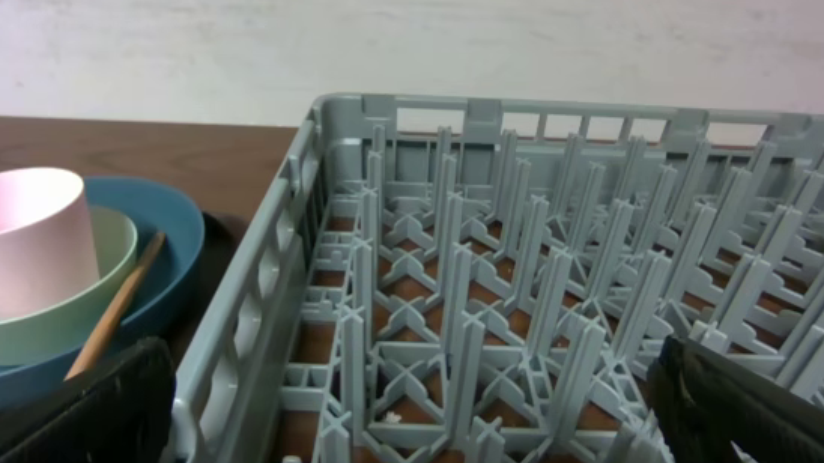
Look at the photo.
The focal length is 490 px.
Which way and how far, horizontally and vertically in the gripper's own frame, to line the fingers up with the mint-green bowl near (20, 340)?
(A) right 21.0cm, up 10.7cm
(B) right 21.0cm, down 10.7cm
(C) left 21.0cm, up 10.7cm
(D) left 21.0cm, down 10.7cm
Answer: (D) left 21.0cm, down 10.7cm
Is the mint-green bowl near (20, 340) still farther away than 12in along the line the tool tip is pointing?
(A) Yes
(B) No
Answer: (B) No
